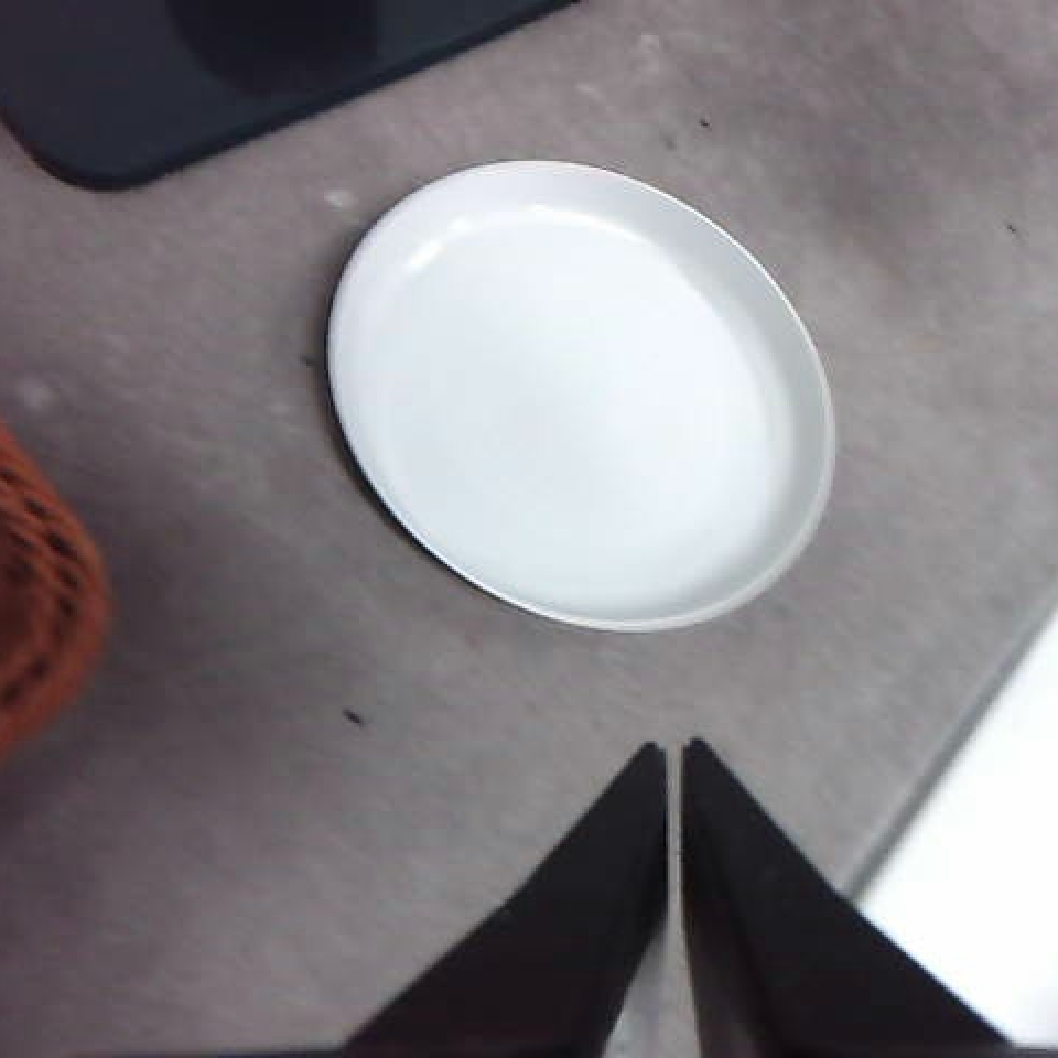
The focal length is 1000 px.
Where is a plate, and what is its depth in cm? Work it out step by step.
Position in the image: (583, 397)
Endpoints: (364, 239), (800, 550)
Size in the image = √((800 − 364)² + (550 − 239)²) = 536 px
Real size ≈ 19.0 cm
Depth = focal length × real size / size in the image = 1000 × 19.0 / 536 = 35.4 cm
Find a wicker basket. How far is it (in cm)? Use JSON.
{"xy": [29, 574], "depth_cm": 23.2}
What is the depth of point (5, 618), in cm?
24.1
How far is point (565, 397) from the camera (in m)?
0.37
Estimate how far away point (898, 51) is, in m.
0.52
